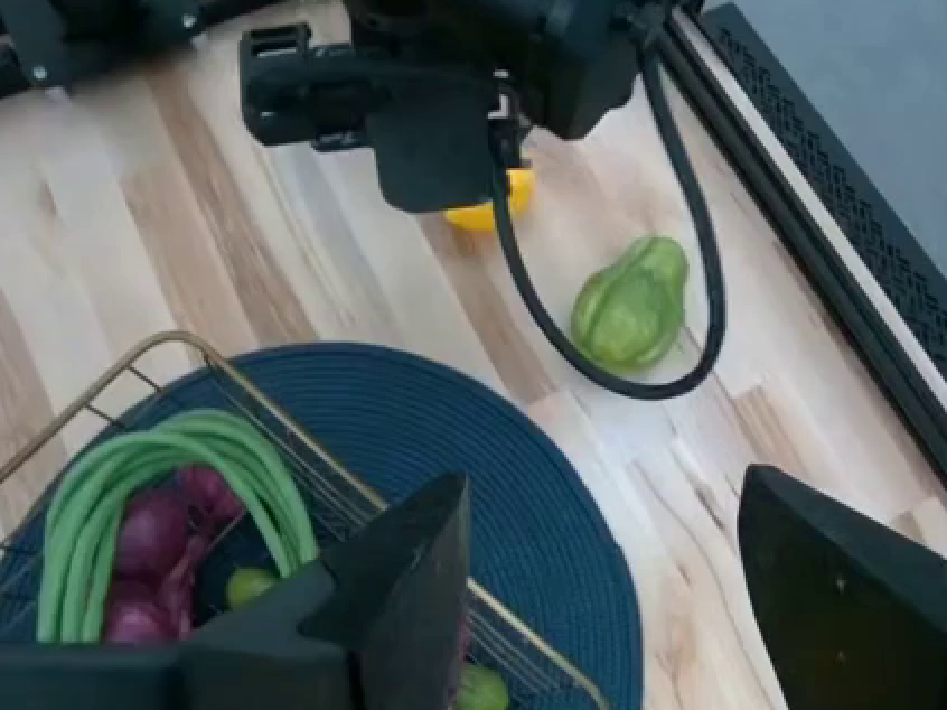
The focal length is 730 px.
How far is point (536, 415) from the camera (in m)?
0.477
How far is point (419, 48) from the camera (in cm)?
29.5
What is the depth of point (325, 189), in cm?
52.1
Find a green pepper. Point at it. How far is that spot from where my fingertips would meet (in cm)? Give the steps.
Where the fingertips would meet: pixel (608, 500), depth ≈ 10.9 cm
Green pepper: pixel (630, 305), depth ≈ 44.5 cm
Forward = object depth - fingertip depth = 44.5 - 10.9 = 33.6 cm
Right of the fingertips ≈ 4.6 cm
Down from the fingertips ≈ -6.1 cm
Total distance = sqrt(forward^2 + right^2 + down^2) = sqrt(33.6^2 + 4.6^2 + (-6.1)^2) = 34.5 cm
